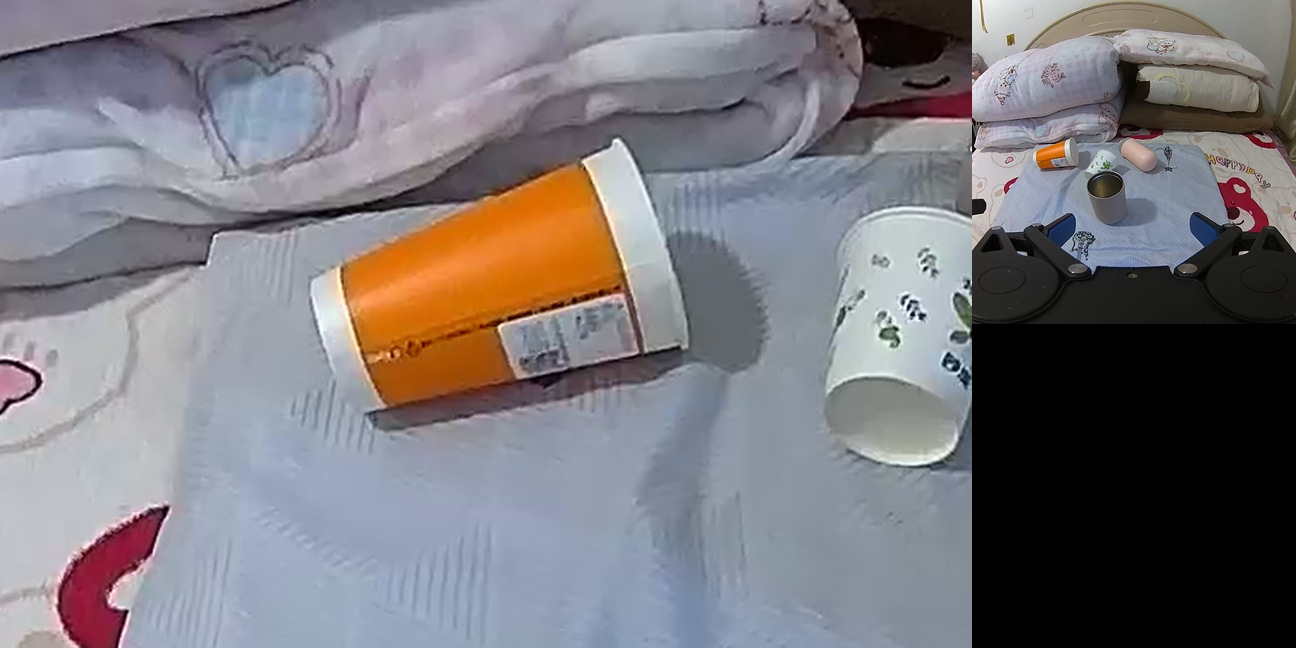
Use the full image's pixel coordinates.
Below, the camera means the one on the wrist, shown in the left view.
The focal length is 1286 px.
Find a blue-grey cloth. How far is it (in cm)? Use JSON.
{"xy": [512, 639], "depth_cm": 43.9}
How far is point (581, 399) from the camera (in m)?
0.510
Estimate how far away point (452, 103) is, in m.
0.553
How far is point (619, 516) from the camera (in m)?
0.466
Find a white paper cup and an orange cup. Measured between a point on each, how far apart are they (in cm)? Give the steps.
White paper cup: pixel (915, 340), depth: about 43.9 cm
Orange cup: pixel (503, 297), depth: about 47.7 cm
Gap in the image plane: about 14.8 cm
Depth gap = 47.7 - 43.9 = 3.8 cm
Straight-line distance = sqrt(gap in the image plane^2 + depth gap^2) = sqrt(14.8^2 + 3.8^2) = 15.3 cm
